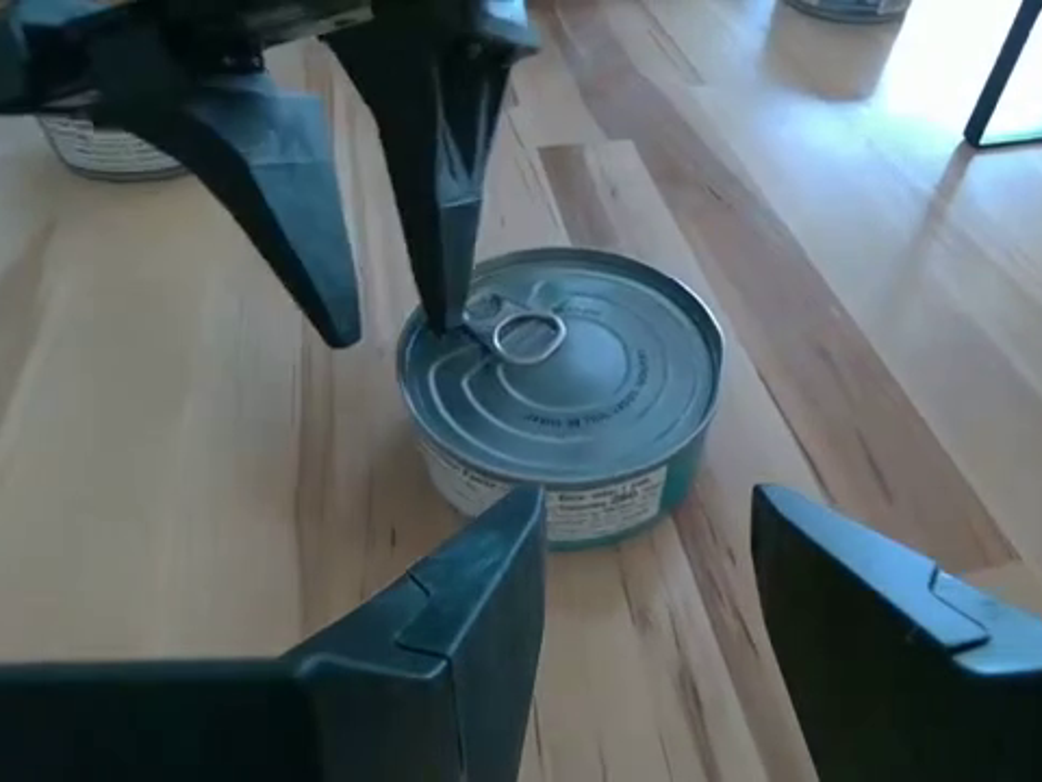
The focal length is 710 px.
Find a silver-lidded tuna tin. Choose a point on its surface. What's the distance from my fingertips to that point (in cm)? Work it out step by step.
Where the fingertips would meet: pixel (663, 514), depth ≈ 10.9 cm
Silver-lidded tuna tin: pixel (563, 392), depth ≈ 17.9 cm
Forward = object depth − fingertip depth = 17.9 − 10.9 = 7.0 cm
Right of the fingertips ≈ -1.9 cm
Down from the fingertips ≈ -1.9 cm
Straight-line distance = √(forward² + right² + down²) = √(7.0² + (-1.9)² + (-1.9)²) = 7.5 cm
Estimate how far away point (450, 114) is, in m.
0.18
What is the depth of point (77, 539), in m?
0.18
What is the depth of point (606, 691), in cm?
16.0
